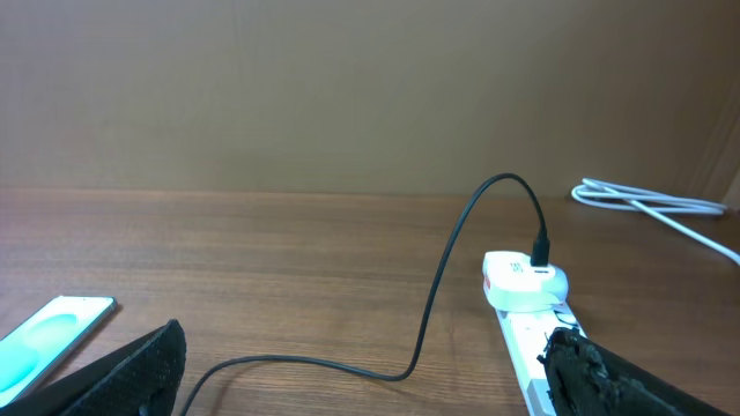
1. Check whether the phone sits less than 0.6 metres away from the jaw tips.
Yep.
